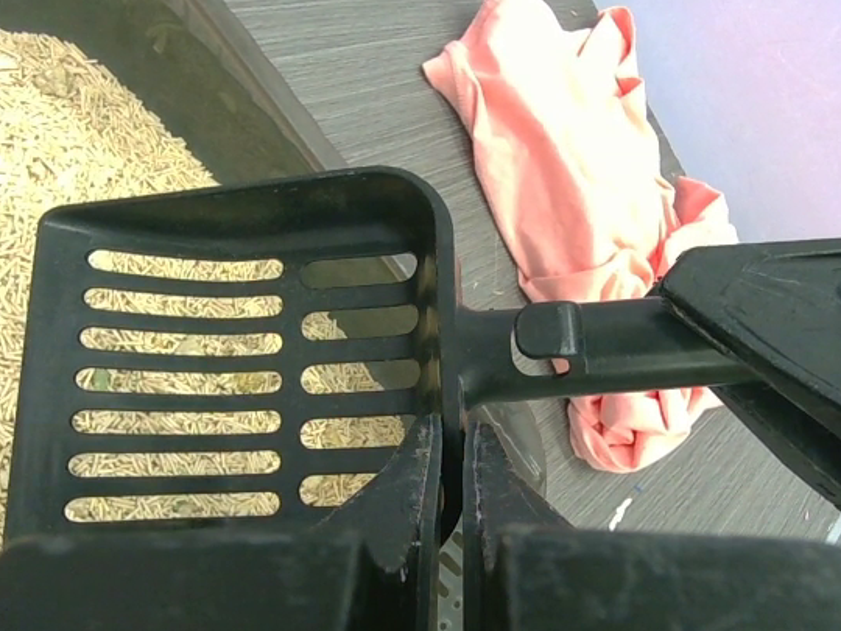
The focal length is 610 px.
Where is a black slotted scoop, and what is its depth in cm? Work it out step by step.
Location: (320, 228)
Opposite edges: (218, 189), (234, 493)
Size in the image = sqrt((234 - 218)^2 + (493 - 189)^2) = 304 px
True size ≈ 8.2 cm
Depth = focal length * true size / size in the image = 610 * 8.2 / 304 = 16.5 cm
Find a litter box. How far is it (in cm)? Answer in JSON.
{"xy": [170, 42], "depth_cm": 26.5}
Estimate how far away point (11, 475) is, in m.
0.157
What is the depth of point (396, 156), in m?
0.386
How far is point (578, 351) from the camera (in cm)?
13.1
